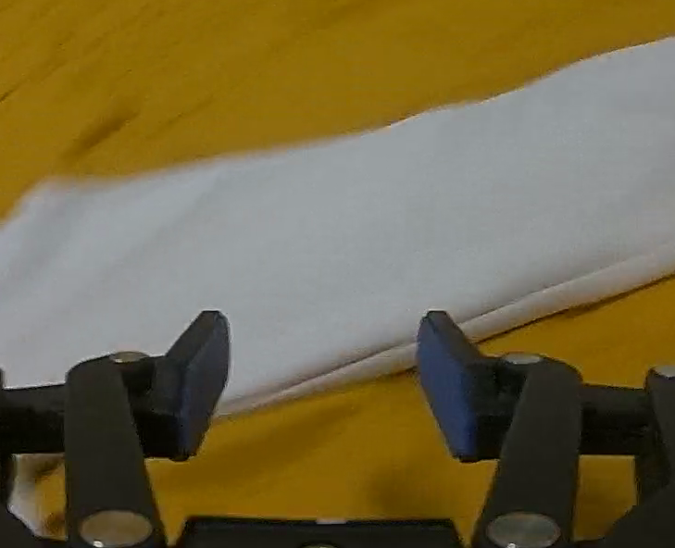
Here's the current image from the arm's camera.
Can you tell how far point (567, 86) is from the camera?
28.9 cm
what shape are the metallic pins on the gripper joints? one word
Round
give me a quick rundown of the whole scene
A long piece of white fabric lies diagonally across a mustard-yellow cloth surface. Two dark gripper fingers reach in from the bottom of the view, one on each side. The yellow cloth has some wrinkles, and the white fabric has a fold along its lower edge.
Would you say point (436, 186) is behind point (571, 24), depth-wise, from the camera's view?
no
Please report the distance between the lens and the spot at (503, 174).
26.9 cm
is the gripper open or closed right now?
Open, with nothing gripped
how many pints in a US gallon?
There are 8 US pints in one US gallon.
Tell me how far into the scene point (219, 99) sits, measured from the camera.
41.6 cm
